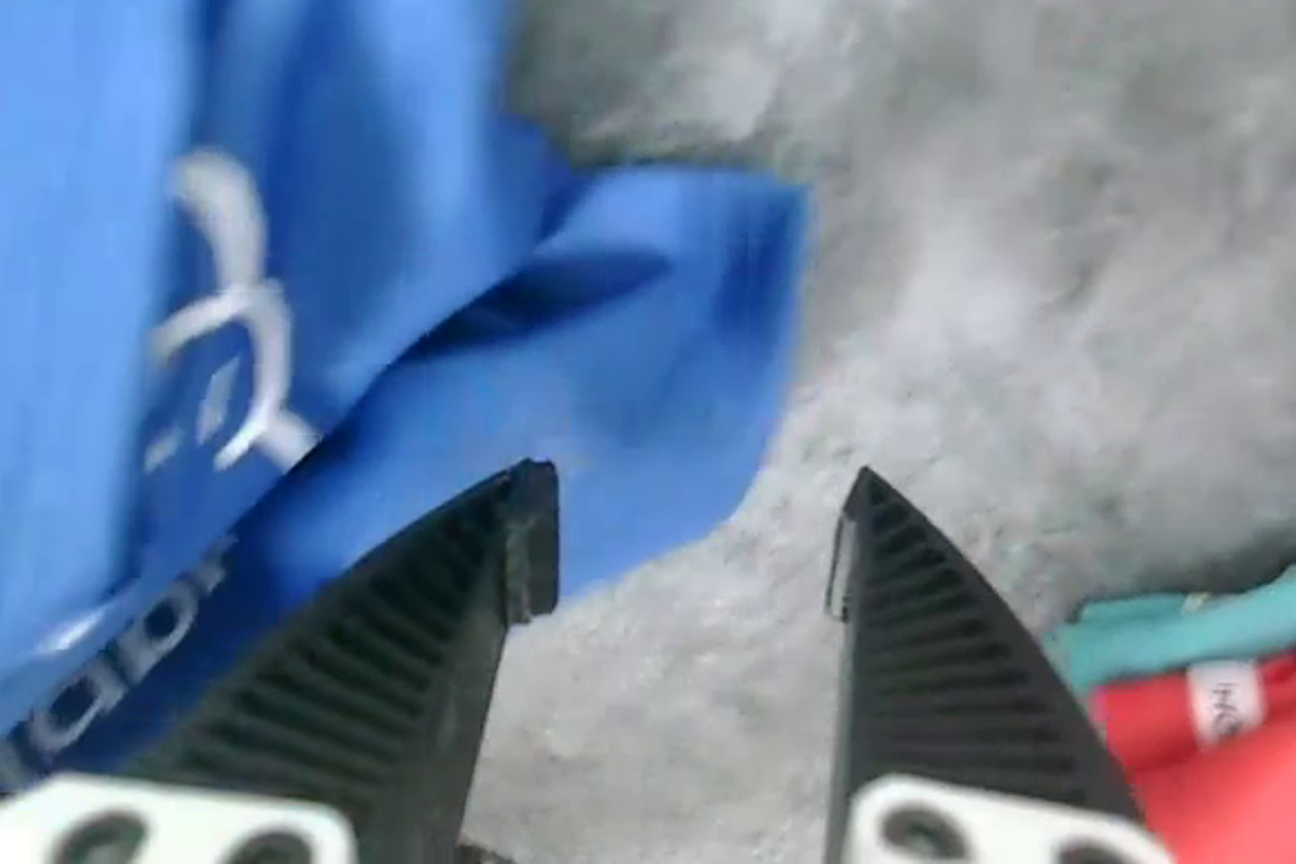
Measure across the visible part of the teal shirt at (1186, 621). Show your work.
True size ≈ 1.4 cm
Opposite edges: (1181, 595), (1196, 665)
Size in the image = √((1196 − 1181)² + (665 − 595)²) = 72 px
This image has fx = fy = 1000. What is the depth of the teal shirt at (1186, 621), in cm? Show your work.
Depth = focal length × true size ÷ size in the image = 1000 × 1.4 ÷ 72 = 19.4 cm
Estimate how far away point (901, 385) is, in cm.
17.5
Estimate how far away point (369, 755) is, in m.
0.084
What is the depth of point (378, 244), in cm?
14.7
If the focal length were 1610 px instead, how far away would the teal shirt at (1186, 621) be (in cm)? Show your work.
Depth = focal length × true size ÷ size in the image = 1610 × 1.4 ÷ 72 = 31.3 cm
